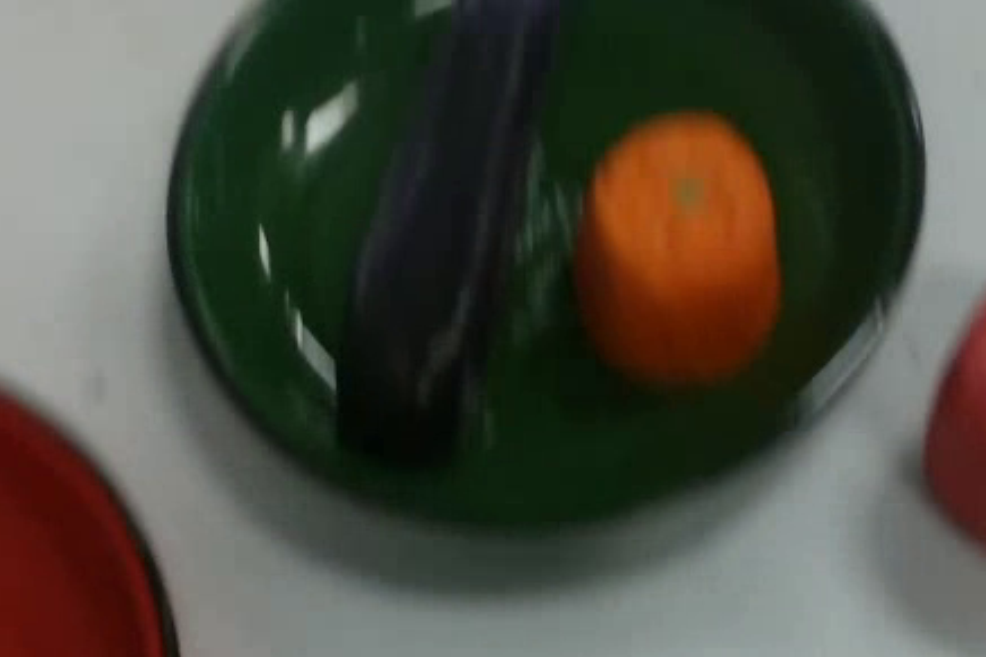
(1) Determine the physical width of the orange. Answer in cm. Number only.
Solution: 5.5
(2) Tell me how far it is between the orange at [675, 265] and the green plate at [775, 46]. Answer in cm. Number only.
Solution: 10.6
